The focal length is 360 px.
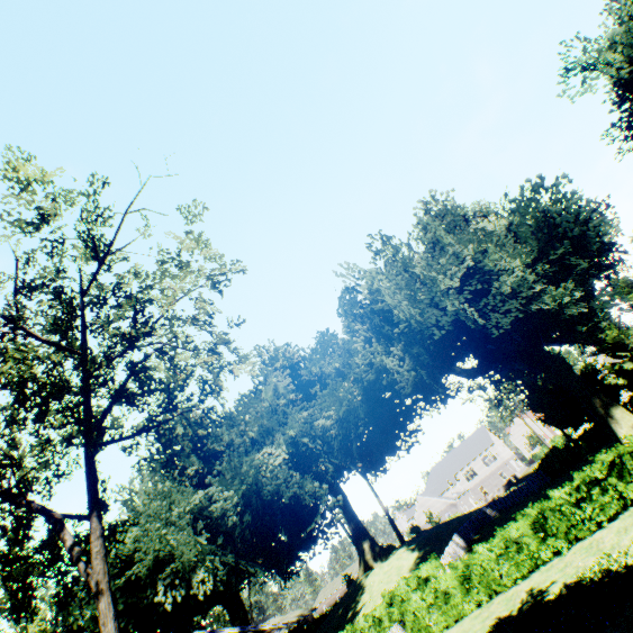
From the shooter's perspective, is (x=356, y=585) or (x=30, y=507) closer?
(x=30, y=507)

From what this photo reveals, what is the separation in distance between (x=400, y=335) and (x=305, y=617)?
202 feet

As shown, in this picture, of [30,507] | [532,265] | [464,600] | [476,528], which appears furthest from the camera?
[476,528]

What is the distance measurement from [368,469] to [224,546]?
18.2m

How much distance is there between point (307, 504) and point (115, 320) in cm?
2611

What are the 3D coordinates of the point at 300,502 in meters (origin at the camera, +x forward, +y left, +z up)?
(31.66, 1.34, -16.33)

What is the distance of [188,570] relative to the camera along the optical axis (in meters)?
27.8

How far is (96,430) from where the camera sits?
15.1m

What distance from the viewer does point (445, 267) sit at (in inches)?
941

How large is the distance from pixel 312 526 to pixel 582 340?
29.9 m

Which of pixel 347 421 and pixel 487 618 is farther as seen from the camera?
pixel 347 421

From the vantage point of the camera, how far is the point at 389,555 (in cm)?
4135

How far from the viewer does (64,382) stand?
1353cm

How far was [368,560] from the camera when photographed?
4197 centimetres

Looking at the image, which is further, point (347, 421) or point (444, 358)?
point (347, 421)

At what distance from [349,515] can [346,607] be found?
897cm

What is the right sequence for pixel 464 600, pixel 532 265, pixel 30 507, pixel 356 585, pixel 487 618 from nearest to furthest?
1. pixel 30 507
2. pixel 487 618
3. pixel 464 600
4. pixel 532 265
5. pixel 356 585

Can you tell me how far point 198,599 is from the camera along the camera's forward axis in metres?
29.5

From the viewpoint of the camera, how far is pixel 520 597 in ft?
46.6

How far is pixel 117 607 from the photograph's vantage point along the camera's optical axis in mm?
30158

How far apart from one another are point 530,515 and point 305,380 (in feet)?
109

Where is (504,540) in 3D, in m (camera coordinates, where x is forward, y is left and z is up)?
(16.40, -8.71, -10.37)

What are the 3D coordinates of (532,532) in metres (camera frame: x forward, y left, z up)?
(16.10, -9.86, -9.84)
